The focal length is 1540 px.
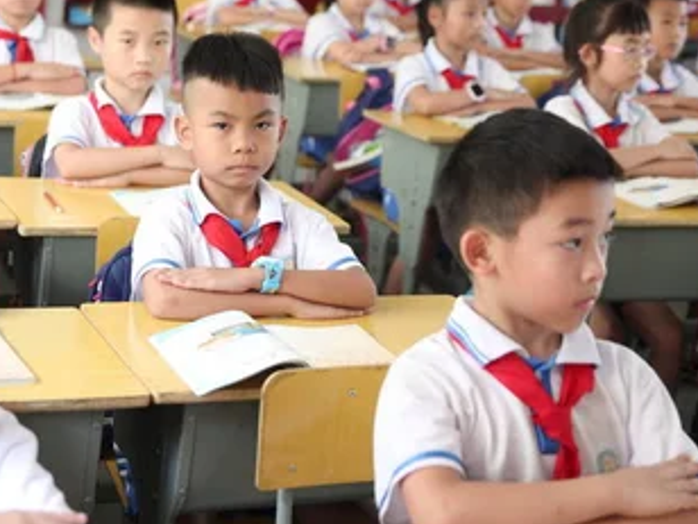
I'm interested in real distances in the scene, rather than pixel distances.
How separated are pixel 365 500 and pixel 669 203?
1436mm

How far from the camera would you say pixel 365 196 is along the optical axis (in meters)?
4.81

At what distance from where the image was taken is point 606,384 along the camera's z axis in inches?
72.9

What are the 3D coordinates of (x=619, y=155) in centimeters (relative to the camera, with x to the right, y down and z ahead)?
(69, -27, 398)

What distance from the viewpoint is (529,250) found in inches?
70.1

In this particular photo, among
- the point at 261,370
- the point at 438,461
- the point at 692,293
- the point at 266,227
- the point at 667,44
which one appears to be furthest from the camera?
the point at 667,44

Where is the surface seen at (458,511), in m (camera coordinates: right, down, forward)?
(0.11, 0.26, 1.61)

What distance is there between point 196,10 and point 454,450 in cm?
496

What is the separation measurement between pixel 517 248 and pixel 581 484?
290 mm

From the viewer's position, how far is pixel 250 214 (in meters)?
2.71

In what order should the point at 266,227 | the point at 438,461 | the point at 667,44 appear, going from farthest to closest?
the point at 667,44 → the point at 266,227 → the point at 438,461

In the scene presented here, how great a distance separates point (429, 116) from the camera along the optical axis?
14.9ft

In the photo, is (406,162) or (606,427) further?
(406,162)

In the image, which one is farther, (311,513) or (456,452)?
(311,513)

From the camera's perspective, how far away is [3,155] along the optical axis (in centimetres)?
400

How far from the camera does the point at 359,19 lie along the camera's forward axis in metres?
6.07

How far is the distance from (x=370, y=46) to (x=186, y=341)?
344 cm

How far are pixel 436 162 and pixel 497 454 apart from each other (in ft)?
8.06

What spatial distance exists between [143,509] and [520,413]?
80 centimetres

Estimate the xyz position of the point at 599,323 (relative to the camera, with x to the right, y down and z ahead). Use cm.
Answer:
(62, 15, 382)

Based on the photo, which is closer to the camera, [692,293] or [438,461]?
[438,461]

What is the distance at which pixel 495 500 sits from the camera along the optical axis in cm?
163

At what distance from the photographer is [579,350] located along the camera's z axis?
1826 mm
